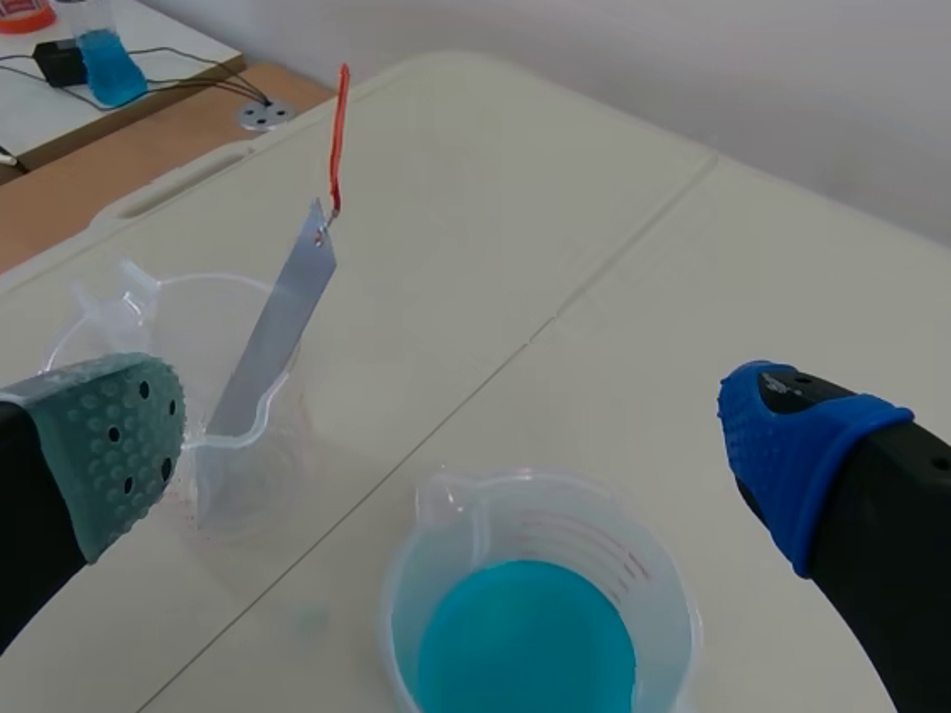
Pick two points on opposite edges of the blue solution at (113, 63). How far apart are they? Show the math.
Actual size ~ 5.6 cm
Endpoints: (89, 76), (128, 57)
Size in the image = sqrt((128 - 89)**2 + (76 - 57)**2) = 43 px
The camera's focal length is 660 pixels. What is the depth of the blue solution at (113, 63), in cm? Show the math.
Depth = focal length * actual size / size in the image = 660 * 5.6 / 43 = 86.0 cm
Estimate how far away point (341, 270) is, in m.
0.395
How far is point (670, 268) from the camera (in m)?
0.400
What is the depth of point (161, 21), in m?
1.015
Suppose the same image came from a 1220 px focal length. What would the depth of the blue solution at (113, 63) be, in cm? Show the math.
Depth = focal length * actual size / size in the image = 1220 * 5.6 / 43 = 158.9 cm
